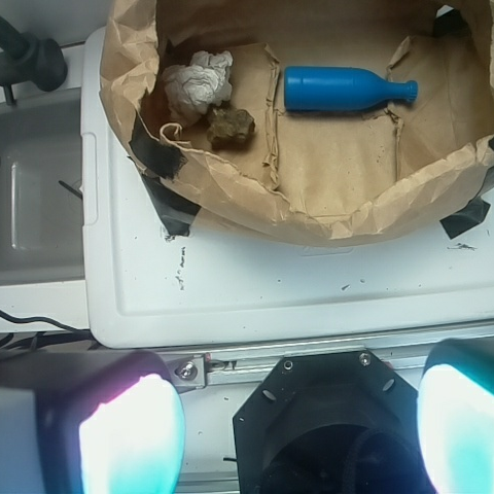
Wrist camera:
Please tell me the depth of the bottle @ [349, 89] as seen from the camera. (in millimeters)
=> 266 millimeters
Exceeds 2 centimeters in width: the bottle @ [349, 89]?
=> yep
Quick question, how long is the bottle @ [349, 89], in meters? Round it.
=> 0.11 meters
